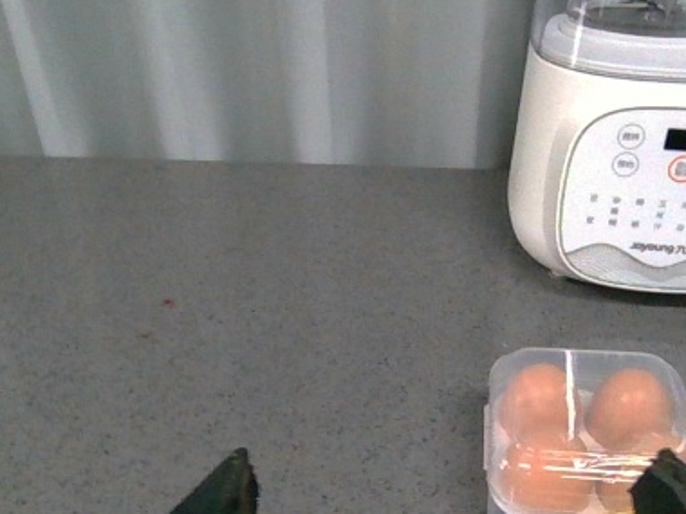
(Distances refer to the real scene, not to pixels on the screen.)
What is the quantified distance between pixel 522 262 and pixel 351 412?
233mm

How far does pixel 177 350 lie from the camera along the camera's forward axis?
0.491 m

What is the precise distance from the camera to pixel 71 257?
0.614m

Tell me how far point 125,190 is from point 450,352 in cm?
40.8

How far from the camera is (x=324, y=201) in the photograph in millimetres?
712

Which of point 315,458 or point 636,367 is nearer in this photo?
point 636,367

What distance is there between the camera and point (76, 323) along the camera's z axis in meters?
0.524

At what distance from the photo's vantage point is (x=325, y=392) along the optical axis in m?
0.447

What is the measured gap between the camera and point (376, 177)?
0.761m

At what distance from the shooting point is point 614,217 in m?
0.493

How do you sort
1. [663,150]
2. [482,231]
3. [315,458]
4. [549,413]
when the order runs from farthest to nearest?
[482,231]
[663,150]
[315,458]
[549,413]

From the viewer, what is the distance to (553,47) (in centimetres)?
50.9

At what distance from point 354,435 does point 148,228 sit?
0.336m

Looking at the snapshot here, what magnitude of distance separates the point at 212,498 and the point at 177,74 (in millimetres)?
734

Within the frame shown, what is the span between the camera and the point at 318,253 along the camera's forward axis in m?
0.615

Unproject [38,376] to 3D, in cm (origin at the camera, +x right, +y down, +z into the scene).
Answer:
(-19.7, 7.8, 47.0)

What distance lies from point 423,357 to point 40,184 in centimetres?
47.4

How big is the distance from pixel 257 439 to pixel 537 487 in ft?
0.558

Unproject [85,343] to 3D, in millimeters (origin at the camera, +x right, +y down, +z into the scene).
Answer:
(-177, 60, 500)

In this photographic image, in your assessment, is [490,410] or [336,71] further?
[336,71]

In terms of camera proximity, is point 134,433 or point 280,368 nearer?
point 134,433

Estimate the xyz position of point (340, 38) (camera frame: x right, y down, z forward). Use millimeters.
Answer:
(-2, -215, 737)

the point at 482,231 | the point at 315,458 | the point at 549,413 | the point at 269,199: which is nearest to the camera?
the point at 549,413
